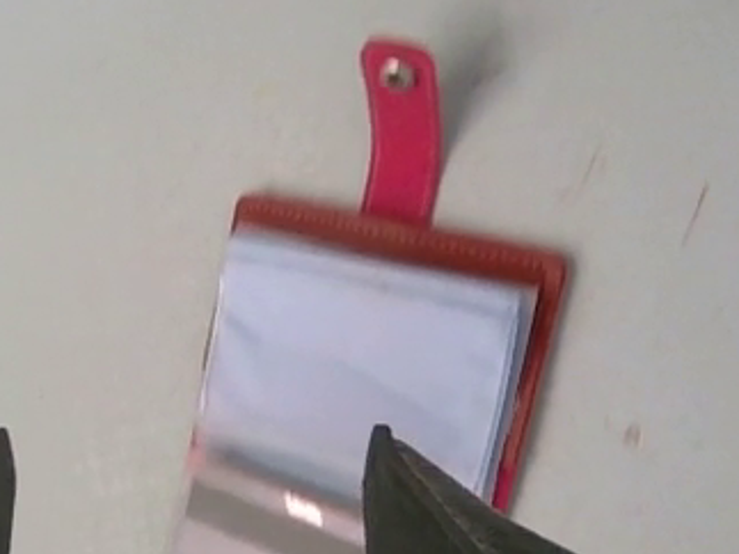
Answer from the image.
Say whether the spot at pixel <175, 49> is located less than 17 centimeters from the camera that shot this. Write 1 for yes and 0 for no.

0

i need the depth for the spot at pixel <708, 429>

25.9 centimeters

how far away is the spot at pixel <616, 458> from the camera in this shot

26.7 centimeters

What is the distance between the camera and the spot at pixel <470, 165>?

28.9 centimeters

